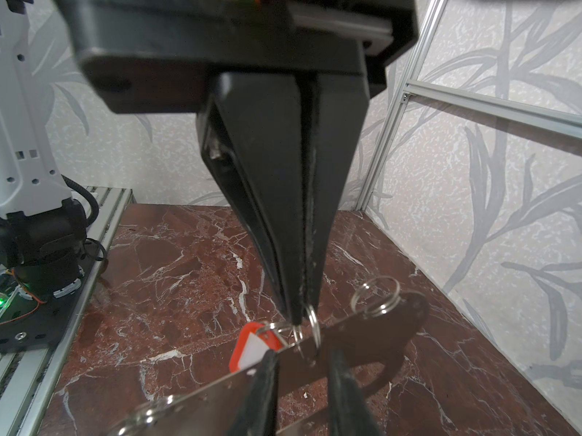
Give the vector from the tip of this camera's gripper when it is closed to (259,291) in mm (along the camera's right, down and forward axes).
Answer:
(-61, 80, 377)

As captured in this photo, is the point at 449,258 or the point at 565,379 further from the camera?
the point at 449,258

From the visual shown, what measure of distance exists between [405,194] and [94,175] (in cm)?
84.2

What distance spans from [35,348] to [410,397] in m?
0.513

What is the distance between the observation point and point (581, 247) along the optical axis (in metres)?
0.400

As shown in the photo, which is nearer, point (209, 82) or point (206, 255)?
point (209, 82)

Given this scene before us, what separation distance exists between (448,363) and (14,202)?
2.137 ft

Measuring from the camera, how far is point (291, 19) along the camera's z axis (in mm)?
64

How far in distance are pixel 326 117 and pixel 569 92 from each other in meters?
0.618

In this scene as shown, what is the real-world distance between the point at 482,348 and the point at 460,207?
29.4cm

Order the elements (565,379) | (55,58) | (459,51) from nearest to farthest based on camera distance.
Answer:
(565,379) → (55,58) → (459,51)

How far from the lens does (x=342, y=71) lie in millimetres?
70

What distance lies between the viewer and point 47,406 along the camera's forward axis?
0.279 m

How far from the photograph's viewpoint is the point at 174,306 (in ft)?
1.338

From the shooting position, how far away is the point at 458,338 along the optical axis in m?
0.478

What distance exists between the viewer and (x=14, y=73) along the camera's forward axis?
9.54 inches

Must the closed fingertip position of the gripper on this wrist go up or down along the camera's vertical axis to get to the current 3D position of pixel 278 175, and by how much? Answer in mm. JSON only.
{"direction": "up", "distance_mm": 62}

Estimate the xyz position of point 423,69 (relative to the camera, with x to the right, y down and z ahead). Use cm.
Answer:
(37.5, -39.3, 68.4)

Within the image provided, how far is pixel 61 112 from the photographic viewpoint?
547 millimetres

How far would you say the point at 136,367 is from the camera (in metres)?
0.324

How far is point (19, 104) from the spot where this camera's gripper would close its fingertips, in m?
0.350

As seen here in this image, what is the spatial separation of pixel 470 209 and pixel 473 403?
1.241 ft

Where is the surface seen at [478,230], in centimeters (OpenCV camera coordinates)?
(43.3, 2.8, 55.1)

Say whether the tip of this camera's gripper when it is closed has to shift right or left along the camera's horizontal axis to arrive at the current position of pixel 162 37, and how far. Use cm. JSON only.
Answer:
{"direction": "left", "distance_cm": 2.9}

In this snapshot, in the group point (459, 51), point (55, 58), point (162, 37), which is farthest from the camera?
point (459, 51)

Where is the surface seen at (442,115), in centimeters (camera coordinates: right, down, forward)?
(39.8, -25.2, 63.2)
